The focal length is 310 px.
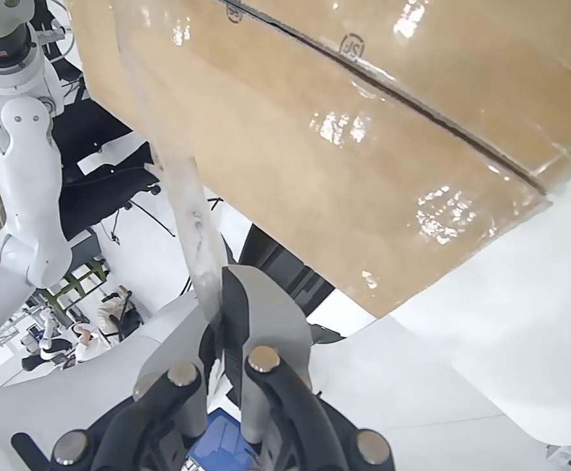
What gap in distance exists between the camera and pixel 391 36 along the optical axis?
12.5 centimetres

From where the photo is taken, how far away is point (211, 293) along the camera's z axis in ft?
0.354

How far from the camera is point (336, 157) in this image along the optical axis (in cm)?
16.5

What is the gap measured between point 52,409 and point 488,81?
486 mm

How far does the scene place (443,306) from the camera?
0.384 meters

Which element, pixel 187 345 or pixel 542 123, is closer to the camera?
pixel 187 345

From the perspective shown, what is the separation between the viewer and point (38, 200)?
16.10 inches

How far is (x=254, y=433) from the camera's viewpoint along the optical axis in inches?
3.13

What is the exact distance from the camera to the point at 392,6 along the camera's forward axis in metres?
0.120

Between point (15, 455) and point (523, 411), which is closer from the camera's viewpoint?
point (15, 455)

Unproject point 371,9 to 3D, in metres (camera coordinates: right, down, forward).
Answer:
(0.031, -0.083, 0.124)

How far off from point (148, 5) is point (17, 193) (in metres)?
0.365

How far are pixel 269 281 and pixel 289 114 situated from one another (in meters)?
0.098

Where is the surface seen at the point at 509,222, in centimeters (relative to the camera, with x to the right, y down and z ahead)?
(8.8, -0.5, 13.3)

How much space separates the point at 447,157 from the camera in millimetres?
136

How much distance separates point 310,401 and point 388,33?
0.130 meters

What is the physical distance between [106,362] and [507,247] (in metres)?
0.529

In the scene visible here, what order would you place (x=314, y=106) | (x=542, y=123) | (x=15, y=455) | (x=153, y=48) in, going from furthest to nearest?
1. (x=15, y=455)
2. (x=153, y=48)
3. (x=314, y=106)
4. (x=542, y=123)

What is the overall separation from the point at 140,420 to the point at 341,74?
14.7 centimetres

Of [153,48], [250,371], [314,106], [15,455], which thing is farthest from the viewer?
[15,455]

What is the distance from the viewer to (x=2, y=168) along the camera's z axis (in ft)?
1.171

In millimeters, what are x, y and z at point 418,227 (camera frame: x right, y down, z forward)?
(63, -3, 160)

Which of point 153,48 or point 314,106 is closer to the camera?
point 314,106
